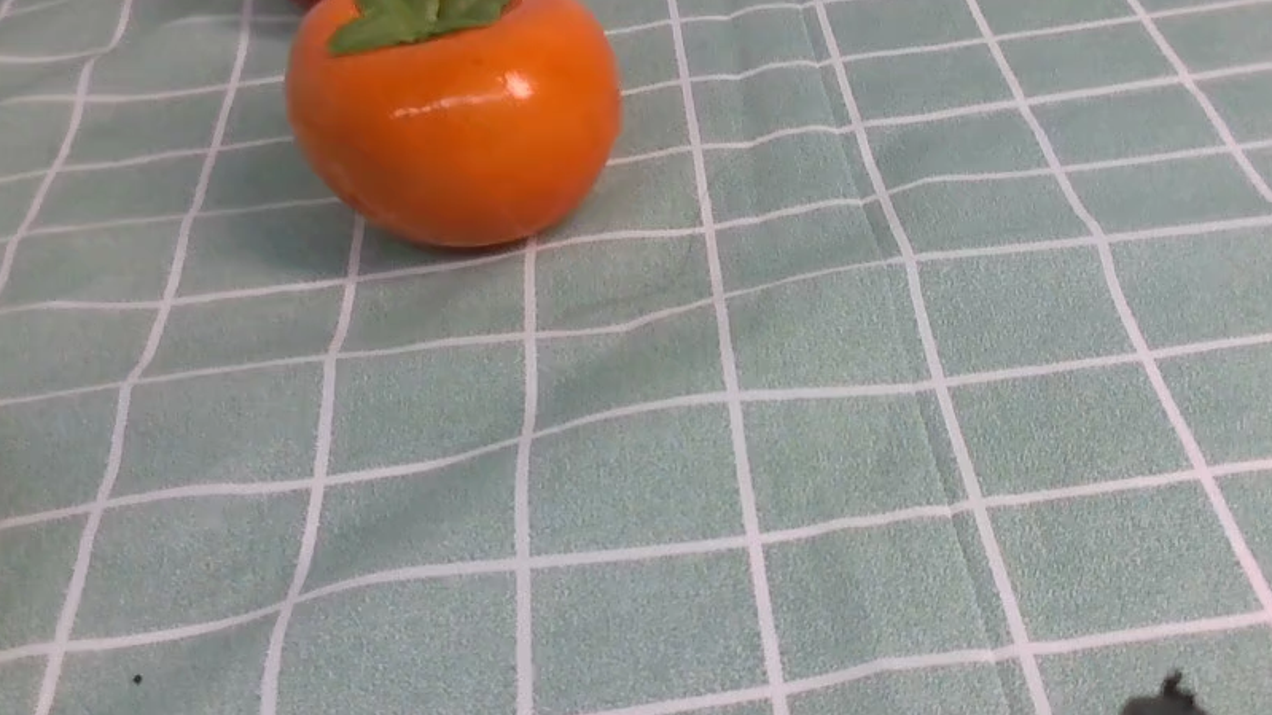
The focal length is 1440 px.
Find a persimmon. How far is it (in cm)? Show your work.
Pixel: (451, 77)
Endpoints: (287, 106), (620, 106)
Apparent size = 620 - 287 = 333 px
Real size: about 8.3 cm
Depth = focal length * real size / apparent size = 1440 * 8.3 / 333 = 35.9 cm
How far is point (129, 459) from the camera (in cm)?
33.4
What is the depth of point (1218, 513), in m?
0.285
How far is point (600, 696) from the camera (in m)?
0.269
